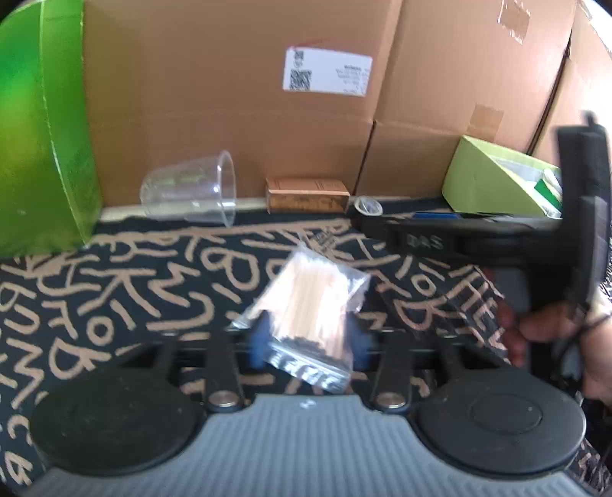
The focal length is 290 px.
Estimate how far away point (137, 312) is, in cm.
16.6
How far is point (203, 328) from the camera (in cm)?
17.1
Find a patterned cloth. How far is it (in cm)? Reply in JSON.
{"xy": [73, 311], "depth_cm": 15.1}
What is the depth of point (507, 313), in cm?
14.3
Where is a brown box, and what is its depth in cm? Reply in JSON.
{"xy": [285, 195], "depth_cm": 27.0}
